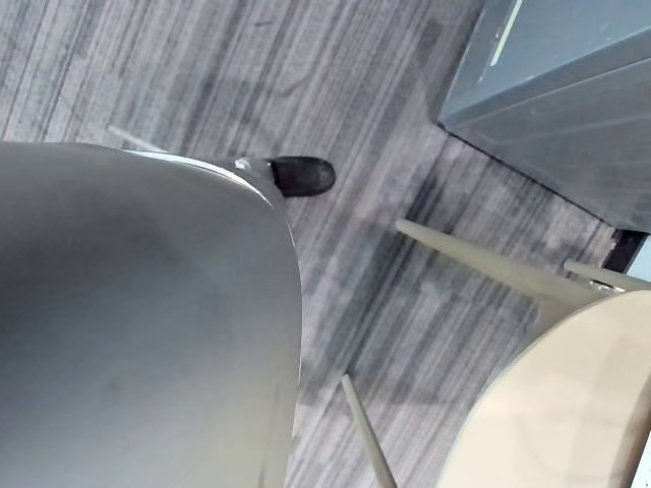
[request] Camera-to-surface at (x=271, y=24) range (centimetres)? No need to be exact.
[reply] 63cm
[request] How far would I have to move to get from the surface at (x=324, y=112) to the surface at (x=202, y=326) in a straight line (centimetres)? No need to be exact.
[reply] 61cm
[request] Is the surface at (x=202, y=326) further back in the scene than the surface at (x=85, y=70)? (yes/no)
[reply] no
